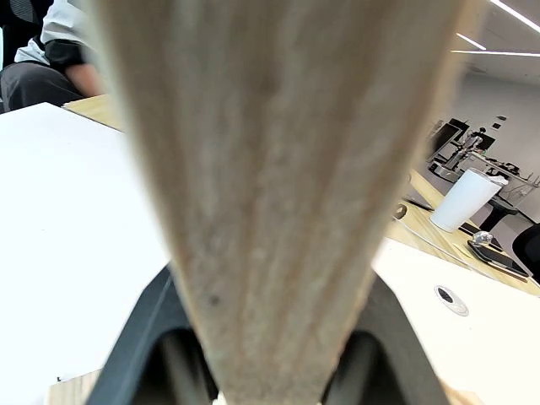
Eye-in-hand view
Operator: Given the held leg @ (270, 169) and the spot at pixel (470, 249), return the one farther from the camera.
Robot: The spot at pixel (470, 249)
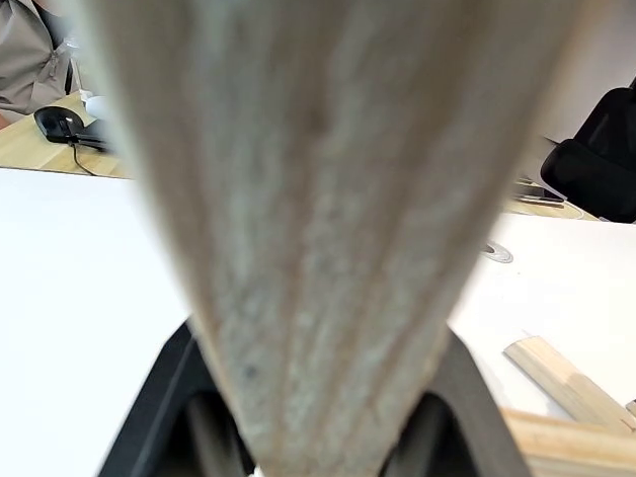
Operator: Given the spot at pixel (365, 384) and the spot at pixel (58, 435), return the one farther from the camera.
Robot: The spot at pixel (58, 435)
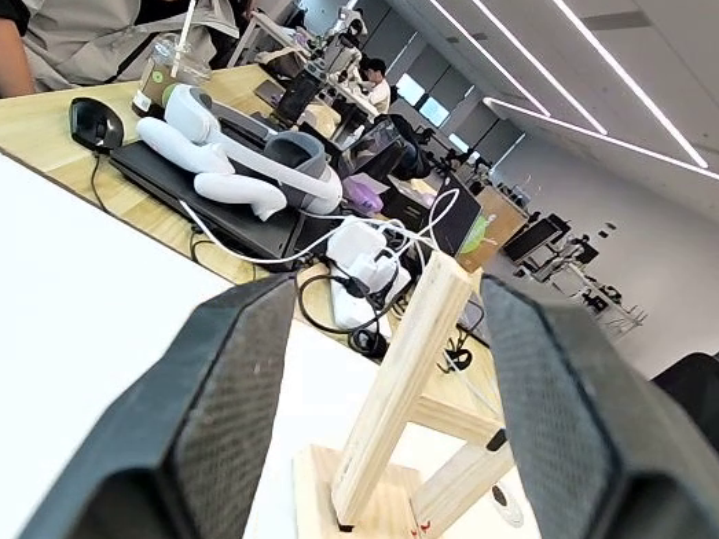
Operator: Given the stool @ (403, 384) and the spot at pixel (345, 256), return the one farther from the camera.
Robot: The spot at pixel (345, 256)
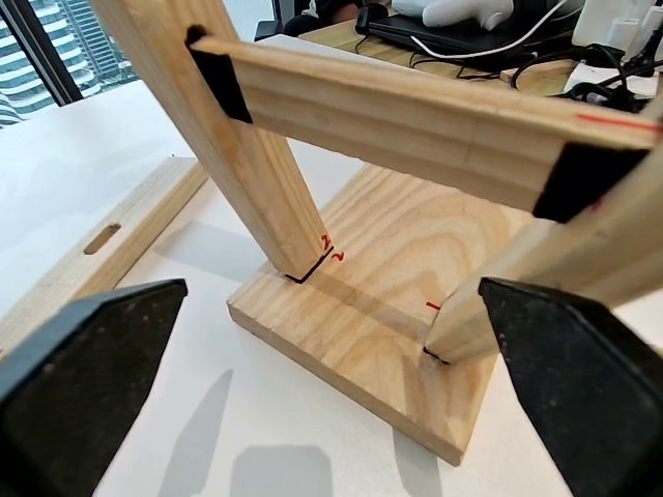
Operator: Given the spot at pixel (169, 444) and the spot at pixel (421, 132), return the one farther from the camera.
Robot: The spot at pixel (169, 444)
